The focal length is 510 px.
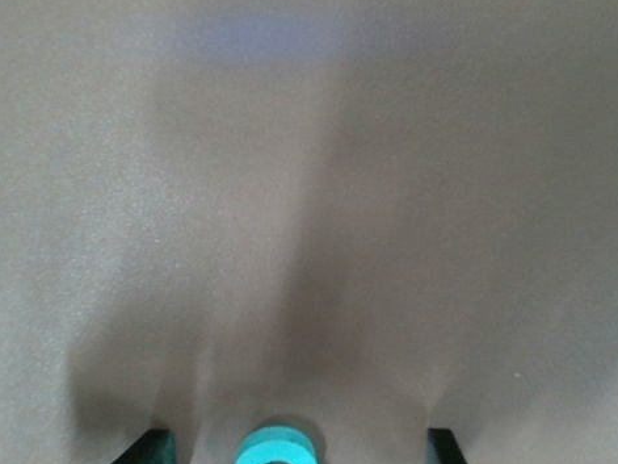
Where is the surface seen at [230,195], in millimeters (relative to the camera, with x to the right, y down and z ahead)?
(-20, -9, 135)

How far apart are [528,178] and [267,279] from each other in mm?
77

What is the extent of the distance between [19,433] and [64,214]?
6.4cm

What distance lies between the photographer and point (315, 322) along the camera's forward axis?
0.142 meters

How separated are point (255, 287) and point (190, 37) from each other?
6.5 cm

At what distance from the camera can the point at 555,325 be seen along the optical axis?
144 mm

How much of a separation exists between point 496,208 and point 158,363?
10.3 cm

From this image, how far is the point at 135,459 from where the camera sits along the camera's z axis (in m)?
0.131

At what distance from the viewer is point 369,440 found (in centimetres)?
14.8

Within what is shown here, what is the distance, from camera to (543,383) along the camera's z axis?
0.147 meters

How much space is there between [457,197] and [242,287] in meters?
0.064

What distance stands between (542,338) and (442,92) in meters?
0.077

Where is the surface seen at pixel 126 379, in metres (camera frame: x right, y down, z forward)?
(-0.051, 0.041, 0.142)

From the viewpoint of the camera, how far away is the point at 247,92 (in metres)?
0.132

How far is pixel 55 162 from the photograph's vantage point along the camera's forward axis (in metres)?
0.133

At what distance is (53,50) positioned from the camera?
0.128 meters

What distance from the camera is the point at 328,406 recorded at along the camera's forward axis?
0.146m

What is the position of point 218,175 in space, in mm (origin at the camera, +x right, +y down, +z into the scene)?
(-23, -14, 134)

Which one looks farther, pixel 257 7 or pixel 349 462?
pixel 349 462
